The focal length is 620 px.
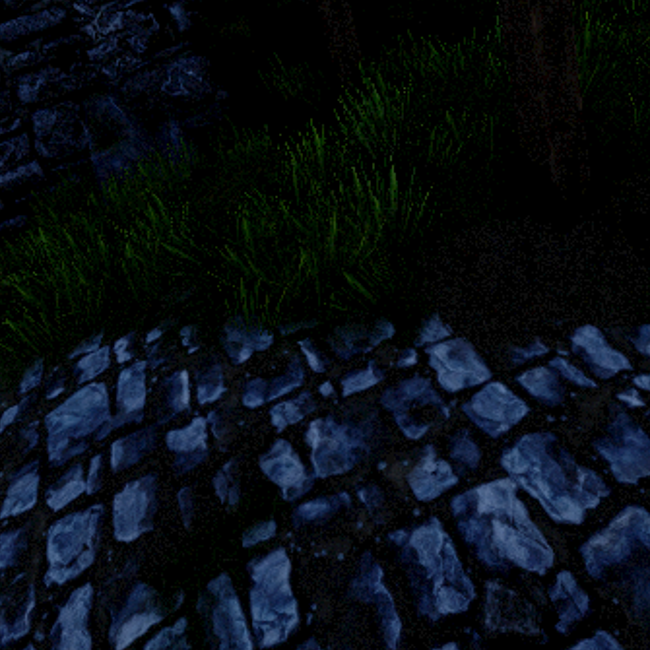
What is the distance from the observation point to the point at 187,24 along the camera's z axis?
25.6 ft

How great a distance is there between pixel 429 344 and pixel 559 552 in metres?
1.19

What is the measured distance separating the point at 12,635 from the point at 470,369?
8.05 feet

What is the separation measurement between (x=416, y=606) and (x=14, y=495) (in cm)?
225

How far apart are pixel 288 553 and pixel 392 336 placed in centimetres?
125

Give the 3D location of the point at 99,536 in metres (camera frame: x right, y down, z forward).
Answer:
(-1.10, 1.00, 3.26)

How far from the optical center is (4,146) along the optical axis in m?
7.53

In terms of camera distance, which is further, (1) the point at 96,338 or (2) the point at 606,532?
(1) the point at 96,338

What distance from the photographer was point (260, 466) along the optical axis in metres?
3.24

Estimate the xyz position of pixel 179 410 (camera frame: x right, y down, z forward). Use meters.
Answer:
(-0.82, 0.45, 3.63)

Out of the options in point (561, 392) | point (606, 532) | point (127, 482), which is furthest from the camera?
point (127, 482)

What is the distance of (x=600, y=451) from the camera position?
9.43 feet

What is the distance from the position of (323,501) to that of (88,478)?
4.43 ft

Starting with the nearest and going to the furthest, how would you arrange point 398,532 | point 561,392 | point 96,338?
point 398,532
point 561,392
point 96,338

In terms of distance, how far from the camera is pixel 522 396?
315 centimetres

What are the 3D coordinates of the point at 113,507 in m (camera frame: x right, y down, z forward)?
(-1.07, 0.89, 3.35)

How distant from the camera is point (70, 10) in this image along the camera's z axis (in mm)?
7212

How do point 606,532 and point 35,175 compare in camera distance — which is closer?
point 606,532

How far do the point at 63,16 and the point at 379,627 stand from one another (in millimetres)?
7586

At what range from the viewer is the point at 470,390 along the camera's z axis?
127 inches

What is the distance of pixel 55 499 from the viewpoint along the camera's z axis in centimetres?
349

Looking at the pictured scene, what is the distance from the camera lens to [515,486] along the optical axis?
285cm

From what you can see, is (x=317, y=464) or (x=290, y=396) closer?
(x=317, y=464)
